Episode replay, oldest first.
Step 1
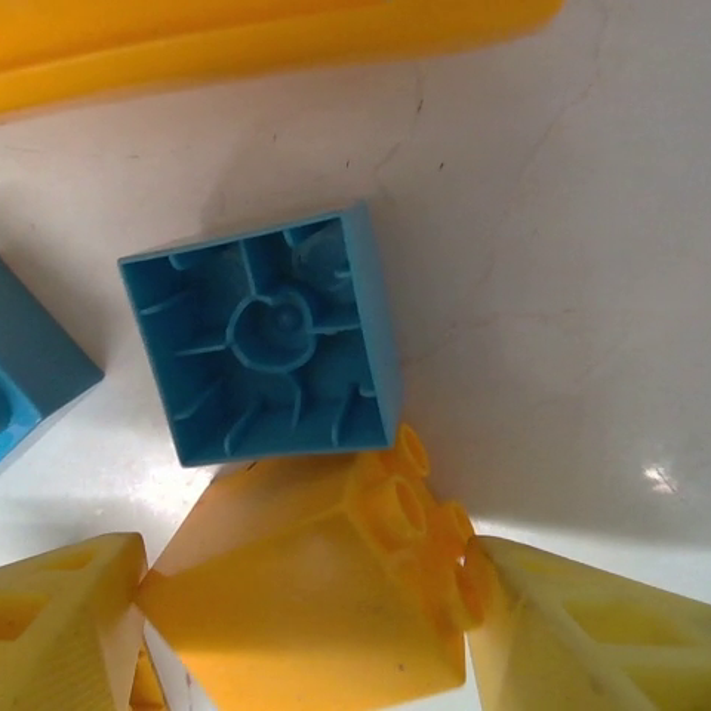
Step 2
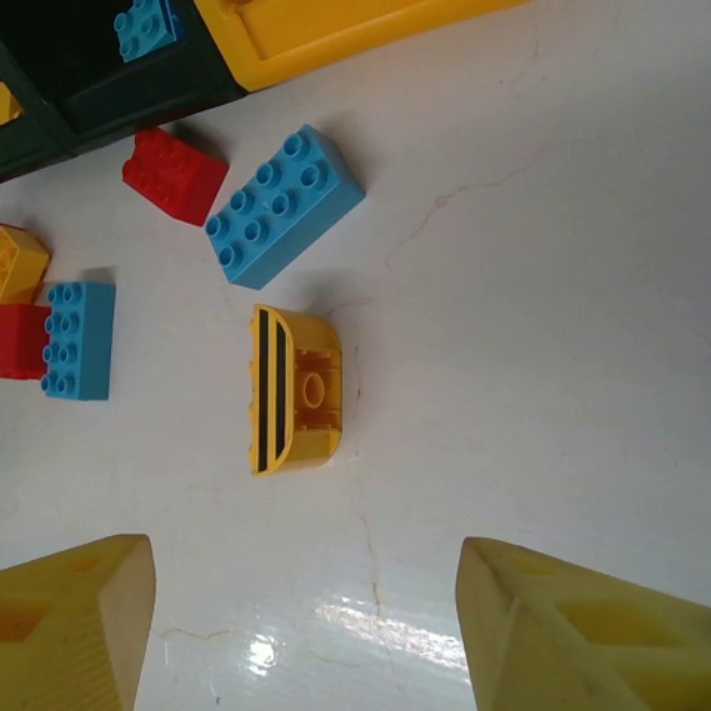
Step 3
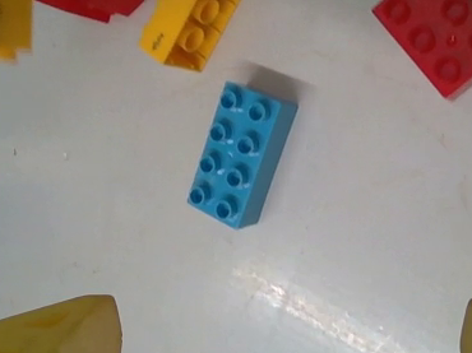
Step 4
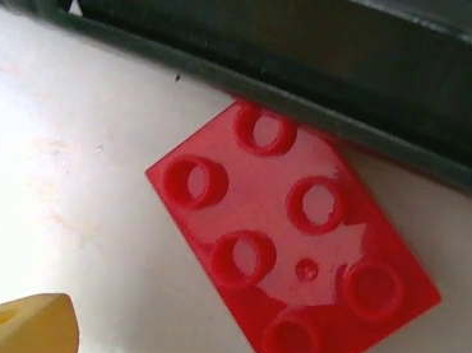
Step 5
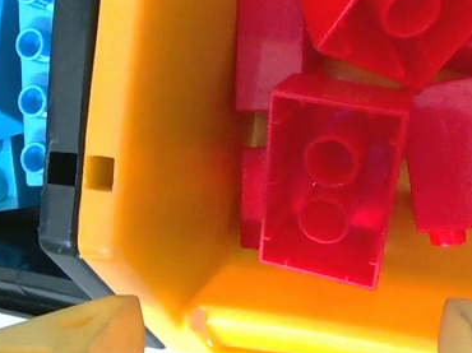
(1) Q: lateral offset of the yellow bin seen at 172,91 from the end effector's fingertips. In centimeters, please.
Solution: 2.6 cm left
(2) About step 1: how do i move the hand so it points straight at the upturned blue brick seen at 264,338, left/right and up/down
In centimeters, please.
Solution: 0.7 cm left / 3.5 cm up
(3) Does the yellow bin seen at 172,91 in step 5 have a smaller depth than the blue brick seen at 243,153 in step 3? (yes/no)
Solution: yes
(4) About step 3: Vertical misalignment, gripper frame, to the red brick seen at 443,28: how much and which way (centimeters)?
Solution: 2.5 cm up
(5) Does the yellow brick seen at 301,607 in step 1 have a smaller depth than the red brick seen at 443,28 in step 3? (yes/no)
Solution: yes
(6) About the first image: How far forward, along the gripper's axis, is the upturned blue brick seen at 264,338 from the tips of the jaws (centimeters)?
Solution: 1.1 cm
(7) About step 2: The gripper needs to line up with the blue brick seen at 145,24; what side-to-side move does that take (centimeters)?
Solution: 7.8 cm left
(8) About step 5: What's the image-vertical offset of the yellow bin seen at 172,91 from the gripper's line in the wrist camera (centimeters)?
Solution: 3.3 cm up
